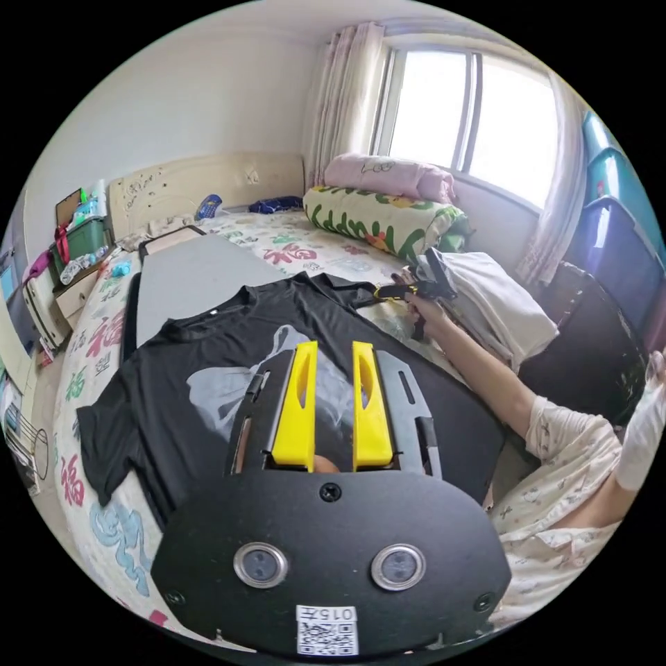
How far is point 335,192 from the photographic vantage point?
4.173 feet

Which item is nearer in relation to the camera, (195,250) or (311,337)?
(311,337)

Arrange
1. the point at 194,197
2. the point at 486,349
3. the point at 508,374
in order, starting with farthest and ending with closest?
the point at 194,197 > the point at 486,349 > the point at 508,374

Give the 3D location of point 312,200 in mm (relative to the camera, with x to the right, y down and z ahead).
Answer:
(-193, -1160, 1384)

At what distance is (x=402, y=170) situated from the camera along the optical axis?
0.929 meters

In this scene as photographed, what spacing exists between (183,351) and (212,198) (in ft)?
7.598

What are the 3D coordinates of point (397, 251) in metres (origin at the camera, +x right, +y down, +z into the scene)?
(0.374, -0.529, 1.067)

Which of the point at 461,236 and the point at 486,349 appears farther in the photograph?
the point at 461,236

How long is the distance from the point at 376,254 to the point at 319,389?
0.982 m

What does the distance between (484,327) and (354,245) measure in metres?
0.946

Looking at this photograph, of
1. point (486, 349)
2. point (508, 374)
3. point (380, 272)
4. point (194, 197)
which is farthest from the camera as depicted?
point (194, 197)

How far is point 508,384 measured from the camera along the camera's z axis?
35.9 cm

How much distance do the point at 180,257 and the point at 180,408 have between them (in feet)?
3.322

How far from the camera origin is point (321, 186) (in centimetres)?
139.5

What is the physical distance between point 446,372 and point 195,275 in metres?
1.018

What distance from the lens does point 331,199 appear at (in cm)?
127.1

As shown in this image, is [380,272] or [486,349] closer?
[486,349]

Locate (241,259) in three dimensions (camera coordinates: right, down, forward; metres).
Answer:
(-0.461, -0.393, 0.839)

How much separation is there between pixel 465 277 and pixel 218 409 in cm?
79.1

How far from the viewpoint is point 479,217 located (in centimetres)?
111.8

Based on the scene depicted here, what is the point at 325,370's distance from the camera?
0.431 meters

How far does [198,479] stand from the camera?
0.227m

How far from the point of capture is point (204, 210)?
1.613 metres
